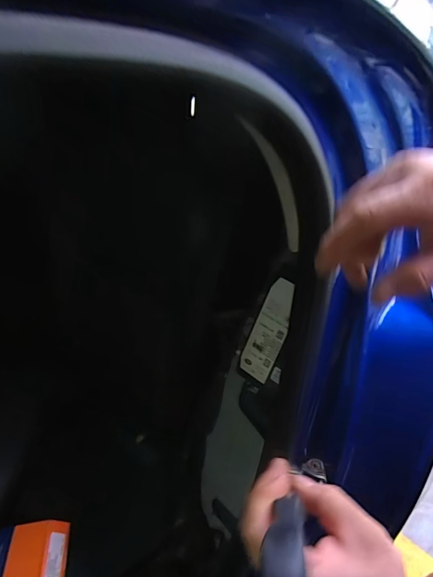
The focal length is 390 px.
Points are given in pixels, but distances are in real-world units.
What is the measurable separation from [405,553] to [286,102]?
122.5 centimetres

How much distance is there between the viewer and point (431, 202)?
0.222 meters

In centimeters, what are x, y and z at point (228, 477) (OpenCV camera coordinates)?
(2.1, 31.7, 57.9)

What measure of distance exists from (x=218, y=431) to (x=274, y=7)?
52.2cm

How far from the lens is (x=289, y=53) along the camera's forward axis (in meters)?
0.317

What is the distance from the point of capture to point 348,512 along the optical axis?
0.212m

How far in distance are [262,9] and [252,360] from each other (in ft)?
1.216

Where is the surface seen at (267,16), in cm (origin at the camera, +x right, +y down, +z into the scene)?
(3.8, -15.8, 29.1)

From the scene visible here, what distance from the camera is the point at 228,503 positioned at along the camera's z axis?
0.575 meters

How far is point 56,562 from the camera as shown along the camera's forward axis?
525mm

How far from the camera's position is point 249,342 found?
0.545m

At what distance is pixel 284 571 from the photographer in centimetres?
13.8

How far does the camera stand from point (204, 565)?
64.4 centimetres

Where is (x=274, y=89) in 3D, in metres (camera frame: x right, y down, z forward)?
(0.049, -0.134, 0.325)

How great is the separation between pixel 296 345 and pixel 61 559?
18.46 inches

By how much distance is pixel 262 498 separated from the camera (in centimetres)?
21.7
